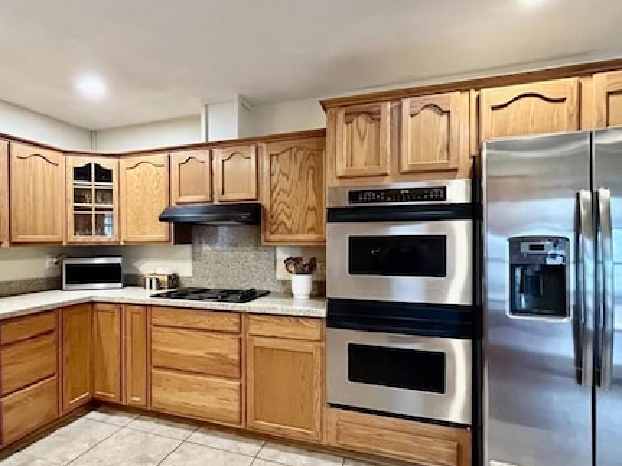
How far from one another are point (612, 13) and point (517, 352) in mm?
1821

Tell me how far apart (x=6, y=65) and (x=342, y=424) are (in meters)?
3.16

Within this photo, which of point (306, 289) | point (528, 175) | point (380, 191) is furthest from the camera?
point (306, 289)

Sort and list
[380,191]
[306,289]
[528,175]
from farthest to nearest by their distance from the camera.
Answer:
[306,289]
[380,191]
[528,175]

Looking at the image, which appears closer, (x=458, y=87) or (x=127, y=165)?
(x=458, y=87)

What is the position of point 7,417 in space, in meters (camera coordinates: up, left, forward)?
(-1.16, 1.91, 2.20)

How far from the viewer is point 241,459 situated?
2.40 m

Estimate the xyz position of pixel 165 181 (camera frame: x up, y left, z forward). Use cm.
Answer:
(44, 125, 322)

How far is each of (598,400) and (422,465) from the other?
0.99m

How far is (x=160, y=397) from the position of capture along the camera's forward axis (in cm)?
277

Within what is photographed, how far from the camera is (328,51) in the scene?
2.55m

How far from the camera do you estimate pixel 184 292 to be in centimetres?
315

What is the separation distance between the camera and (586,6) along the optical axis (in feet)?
7.43

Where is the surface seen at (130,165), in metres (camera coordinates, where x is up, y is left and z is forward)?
(0.59, 1.60, 3.31)

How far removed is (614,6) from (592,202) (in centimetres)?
108

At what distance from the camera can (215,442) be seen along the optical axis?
2584mm

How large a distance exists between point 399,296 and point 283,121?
72.2 inches

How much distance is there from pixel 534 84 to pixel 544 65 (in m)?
0.81

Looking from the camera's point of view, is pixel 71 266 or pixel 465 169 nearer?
pixel 465 169

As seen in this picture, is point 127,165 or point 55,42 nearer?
point 55,42

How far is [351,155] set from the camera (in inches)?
99.4

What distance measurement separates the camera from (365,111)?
2506 millimetres

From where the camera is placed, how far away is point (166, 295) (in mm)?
2981
